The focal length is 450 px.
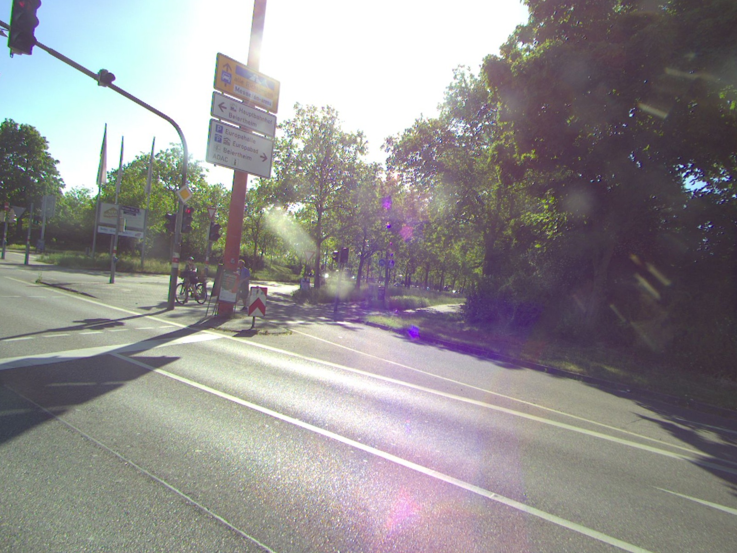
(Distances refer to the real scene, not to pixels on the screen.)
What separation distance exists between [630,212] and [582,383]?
4.59 metres

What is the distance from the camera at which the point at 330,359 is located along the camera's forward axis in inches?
356

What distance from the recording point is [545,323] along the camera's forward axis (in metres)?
15.2

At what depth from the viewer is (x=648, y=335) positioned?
11968 mm

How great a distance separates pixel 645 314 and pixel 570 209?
386 centimetres

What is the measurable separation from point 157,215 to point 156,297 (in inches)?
1009

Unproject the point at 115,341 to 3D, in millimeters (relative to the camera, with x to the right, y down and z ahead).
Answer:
(-4389, 1093, 8133)

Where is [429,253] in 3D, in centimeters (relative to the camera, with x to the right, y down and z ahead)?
(407, -149, 3012)

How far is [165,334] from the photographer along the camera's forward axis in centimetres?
977

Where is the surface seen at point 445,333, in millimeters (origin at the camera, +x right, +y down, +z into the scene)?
(2686, 1904, 15594)

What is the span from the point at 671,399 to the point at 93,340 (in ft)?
36.2

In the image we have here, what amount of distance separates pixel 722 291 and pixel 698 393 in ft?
23.5

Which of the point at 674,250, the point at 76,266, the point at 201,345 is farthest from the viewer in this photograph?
the point at 76,266

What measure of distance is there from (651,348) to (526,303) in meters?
4.16

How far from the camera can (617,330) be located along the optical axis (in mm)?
12965

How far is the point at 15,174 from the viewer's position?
53.0 m

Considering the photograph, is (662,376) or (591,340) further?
(591,340)

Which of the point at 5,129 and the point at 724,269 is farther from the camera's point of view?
the point at 5,129

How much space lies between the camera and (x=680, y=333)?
457 inches

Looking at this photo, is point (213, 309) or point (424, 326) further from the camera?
point (424, 326)

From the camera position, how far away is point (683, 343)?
11.4 metres

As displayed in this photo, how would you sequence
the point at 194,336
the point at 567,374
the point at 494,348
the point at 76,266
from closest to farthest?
1. the point at 194,336
2. the point at 567,374
3. the point at 494,348
4. the point at 76,266

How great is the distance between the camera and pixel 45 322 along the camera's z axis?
9.37 metres
